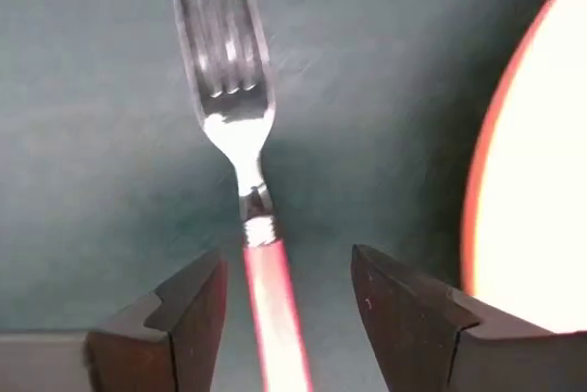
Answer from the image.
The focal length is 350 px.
| the smooth green tray located at (59,163) left/right of gripper | left |
| fingertips to the glossy pink-handled fork located at (245,175) (cm) | 4 |
| tool tip to the smooth green tray located at (59,163) along axis (cm) | 3 |
| gripper line to the smooth green tray located at (59,163), vertical (wrist cam) (cm) | 2 up |
